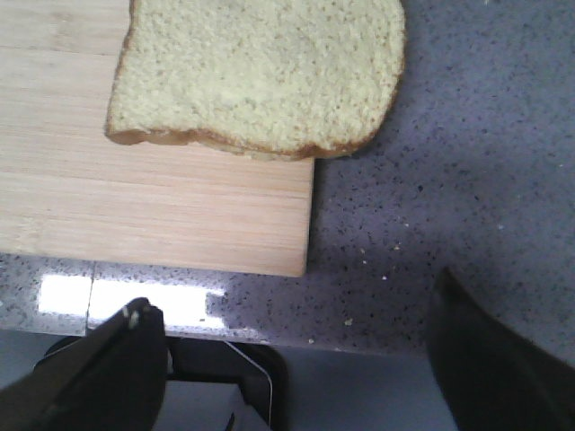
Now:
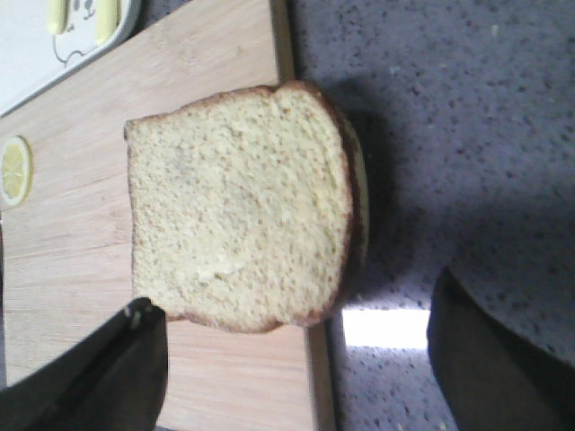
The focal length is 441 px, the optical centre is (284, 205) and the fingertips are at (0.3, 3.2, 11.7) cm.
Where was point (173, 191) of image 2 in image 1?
[206, 10]
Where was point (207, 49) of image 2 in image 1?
out of view
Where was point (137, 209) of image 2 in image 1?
[142, 14]
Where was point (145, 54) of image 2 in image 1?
out of view
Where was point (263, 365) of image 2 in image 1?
[260, 194]
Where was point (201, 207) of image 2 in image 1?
[243, 34]
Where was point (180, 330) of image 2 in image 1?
[149, 157]
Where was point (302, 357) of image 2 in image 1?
[306, 188]
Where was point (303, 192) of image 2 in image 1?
[363, 49]
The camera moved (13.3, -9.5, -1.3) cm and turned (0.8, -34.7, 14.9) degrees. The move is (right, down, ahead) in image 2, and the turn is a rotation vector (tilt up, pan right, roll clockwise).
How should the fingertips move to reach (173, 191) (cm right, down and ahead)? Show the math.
In image 1: (206, 10)
Lens distortion: small
With the camera's turn undone = (206, 10) rotated by (-0.8, 34.7, -14.9) degrees = (431, 0)
Disparity in x = 431 − 173 = 258 px
Pixels from centre = 431 − 284 = 147 px
Depth = (focal length × move right − pixels from centre × move ahead) / disparity = (441 × 13.3 − 147 × (-1.3)) / 258 = (5865.3 − (-191.1)) / 258 = 6056.4 / 258 = 23.5 cm
Right of the camera = (x − centre x) × depth / focal length = (173 − 284) × 23.5 / 441 = -5.9 cm
Down from the camera = (y − centre y) × depth / focal length = (191 − 205) × 23.5 / 441 = -0.7 cm
From the fingertips = (right, down, depth) − fingertips = (-5.9, -0.7, 23.5) − (0.3, 3.2, 11.7) = (-6.2, -3.9, 11.8) cm
Would closing now pinch that exact spot? no
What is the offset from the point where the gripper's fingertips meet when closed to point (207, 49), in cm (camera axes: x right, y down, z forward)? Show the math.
In image 1: out of view, so can't triangulate
Depth by eye ≈ 24.9 cm
Right of the camera = (x − centre x) × depth / focal length = (207 − 284) × 24.9 / 441 = -4.3 cm
Down from the camera = (y − centre y) × depth / focal length = (49 − 205) × 24.9 / 441 = -8.8 cm
From the fingertips = (right, down, depth) − fingertips = (-4.3, -8.8, 24.9) − (0.3, 3.2, 11.7) = (-4.6, -12.0, 13.2) cm
Would closing now pinch that exact spot? no
